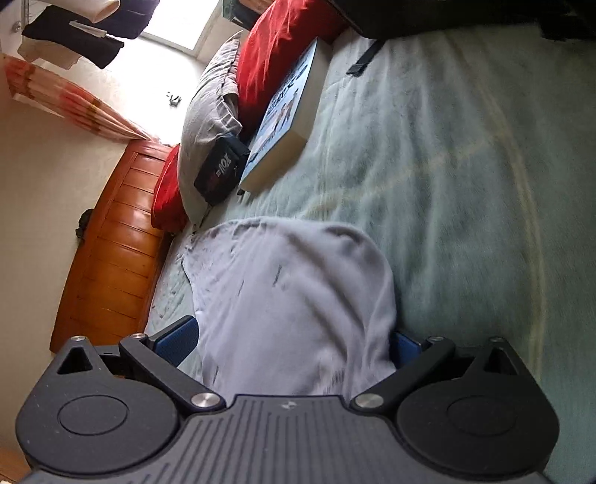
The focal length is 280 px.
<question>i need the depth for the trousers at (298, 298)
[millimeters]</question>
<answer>202</answer>
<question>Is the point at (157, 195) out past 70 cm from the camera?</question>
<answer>Yes</answer>
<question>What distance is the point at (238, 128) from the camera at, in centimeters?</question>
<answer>52.1</answer>
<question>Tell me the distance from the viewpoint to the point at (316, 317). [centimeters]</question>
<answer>18.0</answer>
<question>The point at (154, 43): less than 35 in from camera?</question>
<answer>No</answer>
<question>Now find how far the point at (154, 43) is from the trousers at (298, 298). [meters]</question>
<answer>2.955</answer>
